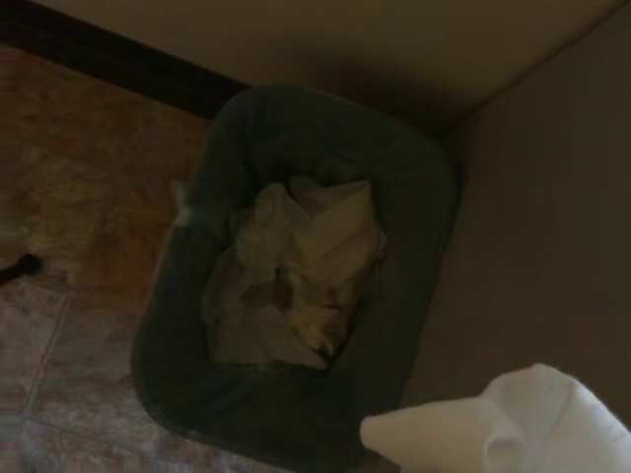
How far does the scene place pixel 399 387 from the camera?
59.6cm

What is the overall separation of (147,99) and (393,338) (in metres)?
0.64

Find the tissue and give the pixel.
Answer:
(518, 423)

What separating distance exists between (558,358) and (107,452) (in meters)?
0.75

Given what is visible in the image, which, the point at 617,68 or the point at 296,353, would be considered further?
the point at 296,353

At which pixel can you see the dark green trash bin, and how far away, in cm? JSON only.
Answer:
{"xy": [418, 208], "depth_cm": 68.3}

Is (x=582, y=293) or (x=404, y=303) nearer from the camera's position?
(x=582, y=293)

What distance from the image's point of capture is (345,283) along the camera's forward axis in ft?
2.61

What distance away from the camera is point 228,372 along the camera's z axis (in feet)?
2.42

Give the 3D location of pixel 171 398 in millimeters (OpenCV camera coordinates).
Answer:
(-152, 158, 592)

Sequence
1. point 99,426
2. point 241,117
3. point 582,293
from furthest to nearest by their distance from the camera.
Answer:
point 99,426, point 241,117, point 582,293

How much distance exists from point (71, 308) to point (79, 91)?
0.36m

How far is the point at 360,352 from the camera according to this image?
0.69 metres

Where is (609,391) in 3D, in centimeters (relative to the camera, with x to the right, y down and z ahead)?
(15.7, 8.4, 32.8)

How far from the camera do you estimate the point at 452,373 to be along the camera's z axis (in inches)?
20.11

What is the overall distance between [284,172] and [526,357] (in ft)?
1.52

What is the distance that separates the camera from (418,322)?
1.990 feet

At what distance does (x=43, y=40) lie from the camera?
97.5 centimetres

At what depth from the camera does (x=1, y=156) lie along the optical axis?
95.3cm
